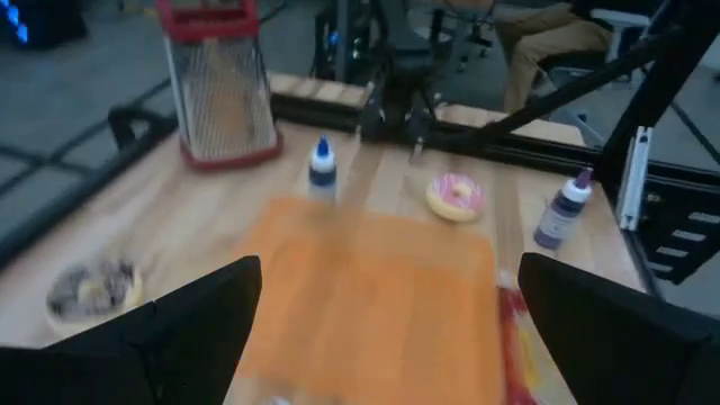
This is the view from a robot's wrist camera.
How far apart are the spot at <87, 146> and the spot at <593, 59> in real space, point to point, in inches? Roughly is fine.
roughly 105 inches
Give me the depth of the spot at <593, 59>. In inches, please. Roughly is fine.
roughly 70 inches
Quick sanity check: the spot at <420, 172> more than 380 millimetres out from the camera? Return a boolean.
true
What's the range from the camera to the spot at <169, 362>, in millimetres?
roughly 63 millimetres
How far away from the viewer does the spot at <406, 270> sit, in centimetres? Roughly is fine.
roughly 44 centimetres
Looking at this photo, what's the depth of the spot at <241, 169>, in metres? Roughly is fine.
roughly 0.56 metres
